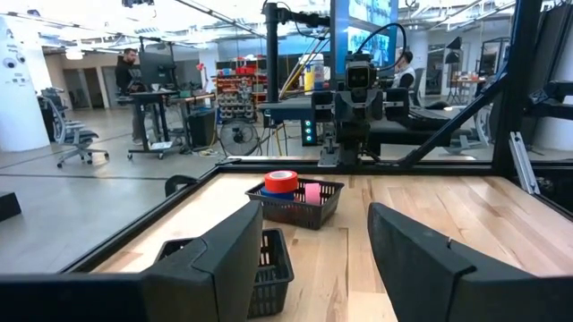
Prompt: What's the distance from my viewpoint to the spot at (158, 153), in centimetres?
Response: It's about 396.2 centimetres away.

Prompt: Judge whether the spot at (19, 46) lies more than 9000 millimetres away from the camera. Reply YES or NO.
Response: NO

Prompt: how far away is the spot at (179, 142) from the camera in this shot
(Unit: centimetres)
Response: Looks like 403.7 centimetres.

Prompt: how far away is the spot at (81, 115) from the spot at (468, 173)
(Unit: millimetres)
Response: Somewhere around 5774 millimetres.

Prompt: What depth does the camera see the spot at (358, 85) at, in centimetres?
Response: 56.2 centimetres.

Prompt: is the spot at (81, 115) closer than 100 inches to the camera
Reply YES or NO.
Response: NO

